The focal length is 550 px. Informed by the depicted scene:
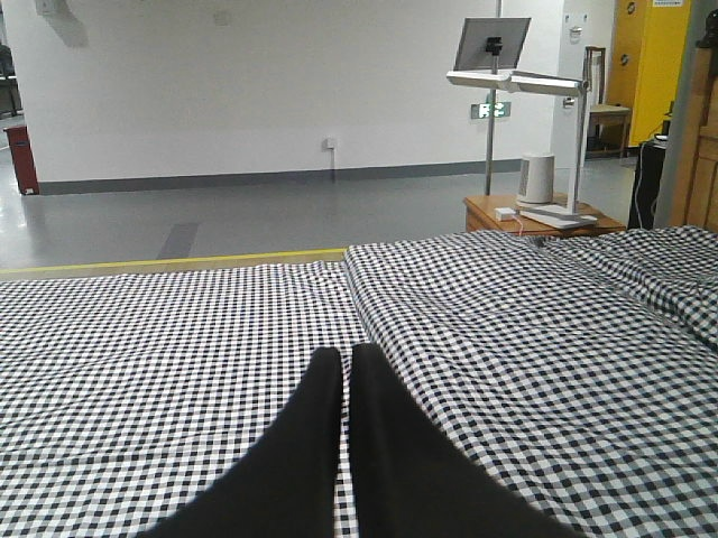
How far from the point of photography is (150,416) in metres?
0.883

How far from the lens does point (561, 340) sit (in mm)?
911

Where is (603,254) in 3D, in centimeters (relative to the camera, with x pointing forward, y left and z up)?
(138.5, -63.6, -2.5)

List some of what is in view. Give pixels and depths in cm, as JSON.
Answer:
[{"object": "checked cloth", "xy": [169, 337], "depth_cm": 113.4}]

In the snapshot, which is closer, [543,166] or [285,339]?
[285,339]

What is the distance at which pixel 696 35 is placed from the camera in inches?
61.87

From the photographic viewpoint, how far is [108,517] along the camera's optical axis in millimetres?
687

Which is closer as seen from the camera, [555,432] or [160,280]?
[555,432]

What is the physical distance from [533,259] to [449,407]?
1.932 ft

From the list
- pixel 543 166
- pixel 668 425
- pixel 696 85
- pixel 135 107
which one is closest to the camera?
pixel 668 425

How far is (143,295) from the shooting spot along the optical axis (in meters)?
1.350

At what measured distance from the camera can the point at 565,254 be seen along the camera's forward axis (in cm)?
141.8

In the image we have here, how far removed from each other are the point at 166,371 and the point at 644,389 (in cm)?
77.4

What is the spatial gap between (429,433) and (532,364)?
830 millimetres

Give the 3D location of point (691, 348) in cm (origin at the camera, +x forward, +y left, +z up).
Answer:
(86.7, -53.4, -16.0)

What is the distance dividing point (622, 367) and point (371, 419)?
840 mm

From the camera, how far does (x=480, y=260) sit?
50.21 inches

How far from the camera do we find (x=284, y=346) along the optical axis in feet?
3.559
